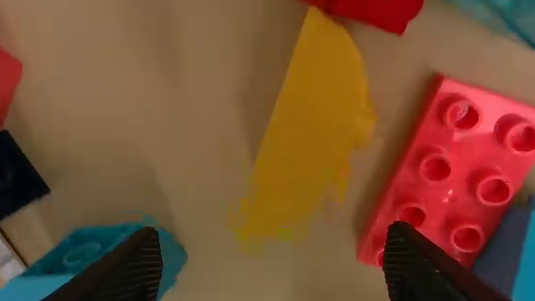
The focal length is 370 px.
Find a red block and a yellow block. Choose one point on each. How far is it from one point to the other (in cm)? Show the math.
Red block: pixel (478, 142), depth ≈ 9.9 cm
Yellow block: pixel (323, 116), depth ≈ 9.5 cm
Difference in the image plane ≈ 4.3 cm
Depth difference = 9.9 - 9.5 = 0.4 cm
Straight-line distance = √(difference in the image plane² + depth difference²) = √(4.3² + 0.4²) = 4.3 cm
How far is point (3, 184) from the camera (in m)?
0.137
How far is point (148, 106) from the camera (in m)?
0.133
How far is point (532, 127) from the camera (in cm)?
9.5
